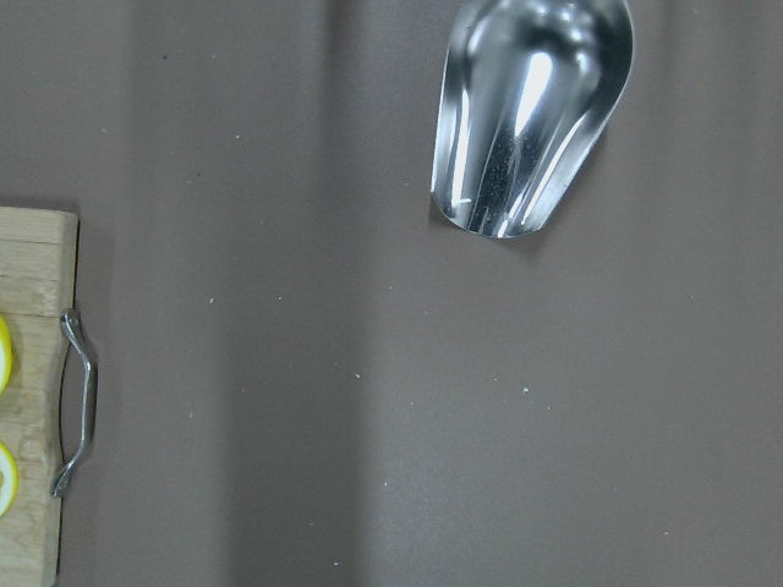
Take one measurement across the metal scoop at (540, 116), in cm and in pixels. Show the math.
Physical size ≈ 9.1 cm
Edges: (440, 101), (606, 126)
Apparent size = √((606 − 440)² + (126 − 101)²) = 168 px
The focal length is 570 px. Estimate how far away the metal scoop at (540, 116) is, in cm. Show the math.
Depth = focal length × physical size / apparent size = 570 × 9.1 / 168 = 30.9 cm
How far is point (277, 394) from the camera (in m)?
0.354
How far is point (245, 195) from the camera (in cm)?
35.2
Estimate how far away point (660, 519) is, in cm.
34.1
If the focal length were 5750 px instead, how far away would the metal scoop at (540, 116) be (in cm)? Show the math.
Depth = focal length × physical size / apparent size = 5750 × 9.1 / 168 = 311.5 cm
